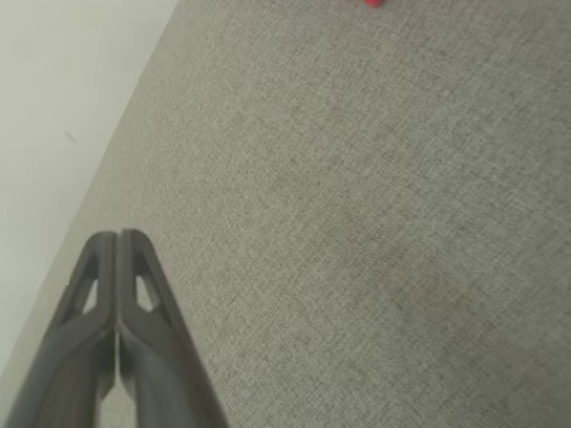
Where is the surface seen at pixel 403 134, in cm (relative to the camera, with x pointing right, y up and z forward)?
(4.1, 2.9, 20.7)

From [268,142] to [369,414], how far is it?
0.453ft

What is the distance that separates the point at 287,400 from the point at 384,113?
116 mm

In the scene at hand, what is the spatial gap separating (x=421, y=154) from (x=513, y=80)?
0.112ft

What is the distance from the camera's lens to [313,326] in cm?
20.5

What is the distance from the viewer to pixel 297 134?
0.820 ft

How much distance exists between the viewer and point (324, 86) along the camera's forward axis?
247 millimetres

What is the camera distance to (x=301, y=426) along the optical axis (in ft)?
0.637

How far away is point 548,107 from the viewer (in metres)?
0.174

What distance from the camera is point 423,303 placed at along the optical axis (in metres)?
0.179

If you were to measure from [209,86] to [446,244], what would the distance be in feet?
0.673

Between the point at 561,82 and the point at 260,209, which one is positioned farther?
the point at 260,209

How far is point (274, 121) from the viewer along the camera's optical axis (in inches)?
10.57

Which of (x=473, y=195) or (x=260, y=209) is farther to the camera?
(x=260, y=209)

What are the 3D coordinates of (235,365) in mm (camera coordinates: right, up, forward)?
(-21, -66, 226)

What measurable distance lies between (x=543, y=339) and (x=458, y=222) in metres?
0.043

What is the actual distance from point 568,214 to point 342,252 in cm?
7.2

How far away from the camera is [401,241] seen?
19.2 cm

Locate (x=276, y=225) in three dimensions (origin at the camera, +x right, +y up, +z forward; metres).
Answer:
(-0.004, -0.005, 0.239)

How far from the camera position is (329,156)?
231mm
